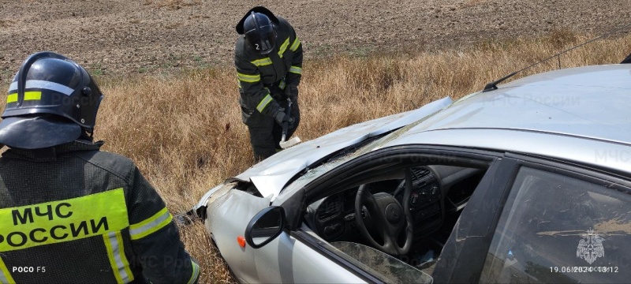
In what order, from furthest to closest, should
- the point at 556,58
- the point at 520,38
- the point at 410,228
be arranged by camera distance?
the point at 520,38 → the point at 556,58 → the point at 410,228

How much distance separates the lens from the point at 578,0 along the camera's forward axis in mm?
15945

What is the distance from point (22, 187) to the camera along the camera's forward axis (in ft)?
5.42

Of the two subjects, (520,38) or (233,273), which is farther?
(520,38)

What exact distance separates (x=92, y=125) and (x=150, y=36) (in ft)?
46.8

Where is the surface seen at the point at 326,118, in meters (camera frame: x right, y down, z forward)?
(0.12, -0.26, 5.53)

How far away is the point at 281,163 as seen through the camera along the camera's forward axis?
9.47 ft

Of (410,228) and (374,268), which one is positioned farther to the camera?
(410,228)

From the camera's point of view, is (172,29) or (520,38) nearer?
(520,38)

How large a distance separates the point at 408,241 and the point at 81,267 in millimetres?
1407

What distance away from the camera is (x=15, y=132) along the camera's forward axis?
63.6 inches

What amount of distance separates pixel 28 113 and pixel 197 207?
176cm

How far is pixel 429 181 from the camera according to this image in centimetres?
273

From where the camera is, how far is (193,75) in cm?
782

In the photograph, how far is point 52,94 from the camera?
5.66ft

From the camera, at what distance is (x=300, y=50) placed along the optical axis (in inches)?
184

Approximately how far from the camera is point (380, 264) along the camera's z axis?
6.75ft

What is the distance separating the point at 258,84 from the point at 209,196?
1.38 m

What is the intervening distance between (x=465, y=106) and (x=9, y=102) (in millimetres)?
1749

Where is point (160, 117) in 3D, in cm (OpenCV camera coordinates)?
(-184, -29, 597)

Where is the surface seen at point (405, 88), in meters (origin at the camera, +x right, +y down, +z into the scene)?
(1.14, -0.68, 6.43)

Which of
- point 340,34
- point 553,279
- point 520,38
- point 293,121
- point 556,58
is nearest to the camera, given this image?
point 553,279

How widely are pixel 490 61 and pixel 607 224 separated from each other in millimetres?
6148
